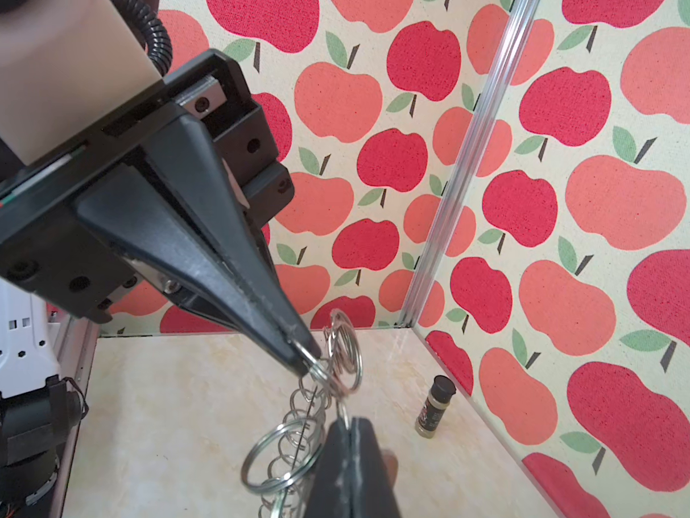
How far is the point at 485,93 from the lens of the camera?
0.846m

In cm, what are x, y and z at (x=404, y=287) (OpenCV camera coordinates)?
(16.5, 6.6, 105.0)

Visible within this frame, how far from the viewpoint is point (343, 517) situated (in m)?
0.069

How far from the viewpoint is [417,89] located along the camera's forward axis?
2.565 feet

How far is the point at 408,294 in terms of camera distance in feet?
3.486

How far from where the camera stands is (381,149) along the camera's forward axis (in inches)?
32.26

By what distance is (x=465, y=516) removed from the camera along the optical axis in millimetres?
621

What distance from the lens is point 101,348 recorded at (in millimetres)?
683

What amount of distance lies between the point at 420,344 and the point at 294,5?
758mm

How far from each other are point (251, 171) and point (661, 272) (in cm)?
67.7

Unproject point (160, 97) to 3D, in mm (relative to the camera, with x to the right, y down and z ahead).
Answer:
(-68, -56, 136)

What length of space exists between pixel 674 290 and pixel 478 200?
41.1 centimetres

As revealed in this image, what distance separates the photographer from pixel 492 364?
0.850m

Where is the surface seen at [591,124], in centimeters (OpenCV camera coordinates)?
(45.4, -23.2, 67.7)

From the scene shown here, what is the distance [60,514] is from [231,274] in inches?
21.12

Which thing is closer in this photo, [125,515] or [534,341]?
[125,515]

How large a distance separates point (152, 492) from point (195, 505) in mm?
57

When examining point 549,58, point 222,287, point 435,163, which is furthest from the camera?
point 435,163

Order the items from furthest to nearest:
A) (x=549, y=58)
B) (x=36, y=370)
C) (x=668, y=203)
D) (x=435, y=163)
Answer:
(x=435, y=163)
(x=549, y=58)
(x=668, y=203)
(x=36, y=370)

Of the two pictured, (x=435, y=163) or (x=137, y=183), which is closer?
(x=137, y=183)

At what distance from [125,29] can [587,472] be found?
2.764 feet

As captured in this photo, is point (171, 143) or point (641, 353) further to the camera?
point (641, 353)

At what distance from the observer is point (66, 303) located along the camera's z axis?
0.139m
